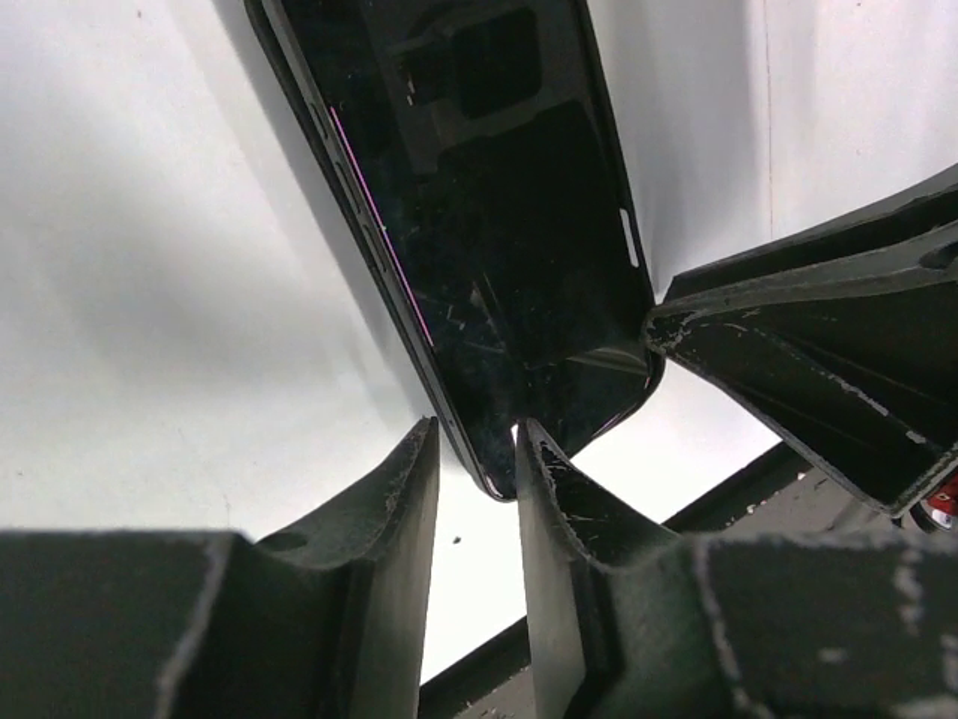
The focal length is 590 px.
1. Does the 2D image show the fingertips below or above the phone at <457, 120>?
below
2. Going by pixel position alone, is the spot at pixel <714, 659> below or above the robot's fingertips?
below
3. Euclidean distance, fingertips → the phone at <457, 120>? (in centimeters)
7.3 cm
